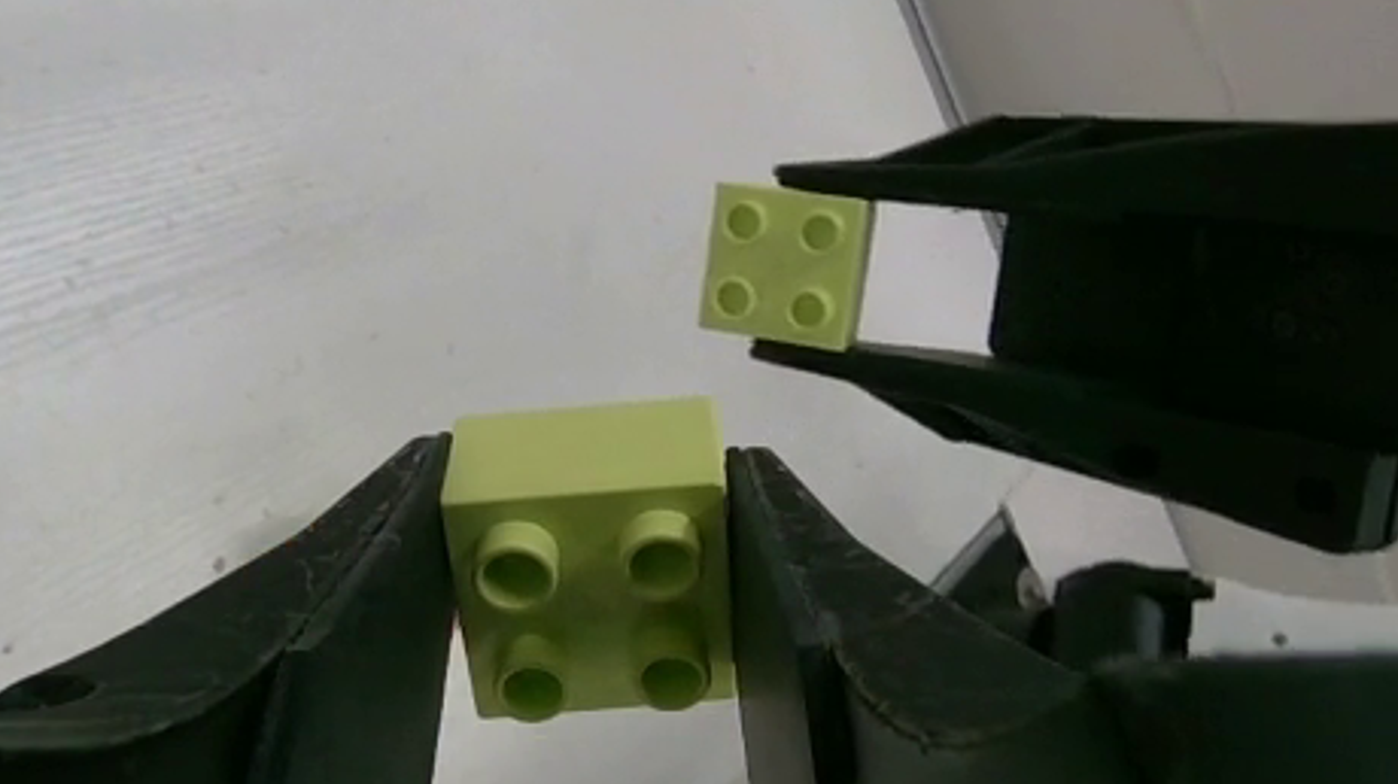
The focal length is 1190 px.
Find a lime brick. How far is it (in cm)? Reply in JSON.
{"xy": [581, 512], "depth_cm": 12.7}
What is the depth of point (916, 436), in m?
0.698
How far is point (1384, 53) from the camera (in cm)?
68.5
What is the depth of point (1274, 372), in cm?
24.0
